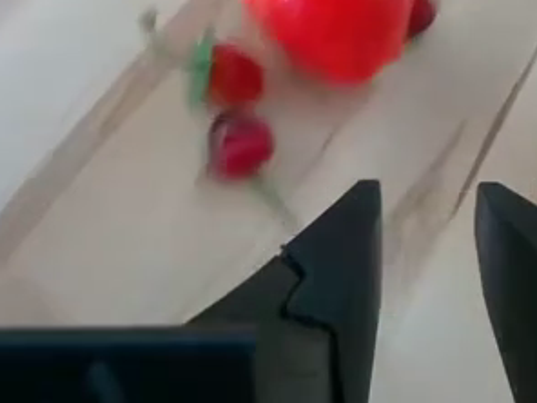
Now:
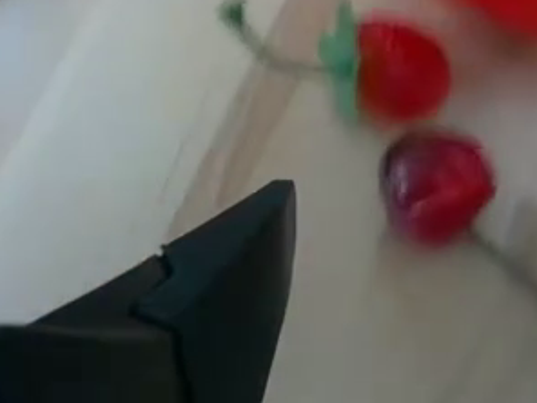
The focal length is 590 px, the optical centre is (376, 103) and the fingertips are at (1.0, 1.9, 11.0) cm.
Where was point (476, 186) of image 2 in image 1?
[265, 146]
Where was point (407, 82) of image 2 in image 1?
[236, 82]
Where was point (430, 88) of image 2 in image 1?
[250, 88]
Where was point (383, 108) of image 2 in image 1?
[220, 93]
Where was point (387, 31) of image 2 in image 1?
[231, 52]
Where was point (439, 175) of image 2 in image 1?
[247, 135]
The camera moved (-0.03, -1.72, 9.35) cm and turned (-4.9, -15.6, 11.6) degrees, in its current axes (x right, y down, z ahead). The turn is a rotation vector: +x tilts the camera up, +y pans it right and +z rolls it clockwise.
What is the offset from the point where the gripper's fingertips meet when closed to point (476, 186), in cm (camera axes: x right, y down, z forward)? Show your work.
Match in image 1: (265, 146)
Lens distortion: small
Without the rotation = (265, 146) rotated by (4.9, 15.6, -11.6) degrees = (432, 100)
Shift in y = 100 - 186 = -86 px
Pixels from centre = 100 - 103 = -3 px
Depth = (focal length * move down - pixels from centre * move ahead) / shift = (590 * (-1.72) - (-3) * 9.35) / (-86) = (-1014.8 - (-28.05)) / (-86) = -986.75 / (-86) = 11.5 cm
Right of the camera = (x - centre x) * depth / focal length = (476 - 376) * 11.5 / 590 = 1.9 cm
Down from the camera = (y - centre y) * depth / focal length = (186 - 103) * 11.5 / 590 = 1.6 cm
From the fingertips = (right, down, depth) - fingertips = (1.9, 1.6, 11.5) - (1.0, 1.9, 11.0) = (0.9, -0.3, 0.5) cm
Between the fingers? maybe
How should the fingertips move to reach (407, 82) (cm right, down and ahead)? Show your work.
Match in image 1: (236, 82)
Lens distortion: small
Without the rotation = (236, 82) rotated by (4.9, 15.6, -11.6) degrees = (392, 44)
Shift in y = 44 - 82 = -38 px
Pixels from centre = 44 - 103 = -59 px
Depth = (focal length * move down - pixels from centre * move ahead) / shift = (590 * (-1.72) - (-59) * 9.35) / (-38) = (-1014.8 - (-551.65)) / (-38) = -463.15 / (-38) = 12.2 cm
Right of the camera = (x - centre x) * depth / focal length = (407 - 376) * 12.2 / 590 = 0.6 cm
Down from the camera = (y - centre y) * depth / focal length = (82 - 103) * 12.2 / 590 = -0.4 cm
From the fingertips = (right, down, depth) - fingertips = (0.6, -0.4, 12.2) - (1.0, 1.9, 11.0) = (-0.4, -2.3, 1.2) cm
Between the fingers? no
